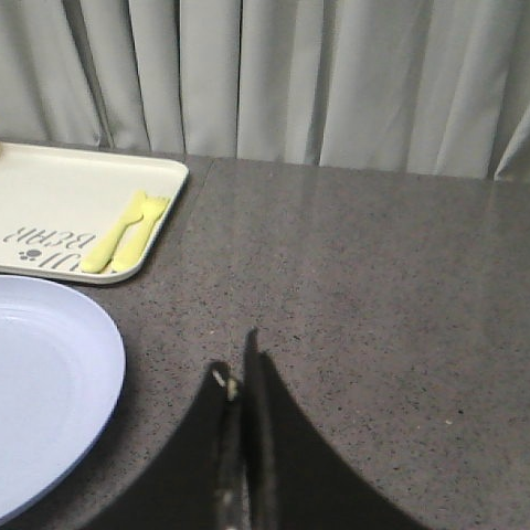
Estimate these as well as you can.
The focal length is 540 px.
Q: tcp to the plate at (2, 367) along the approach axis, how far
A: 23.6 cm
Q: lateral delta fingertips to the plate at (2, 367)
A: 16.6 cm left
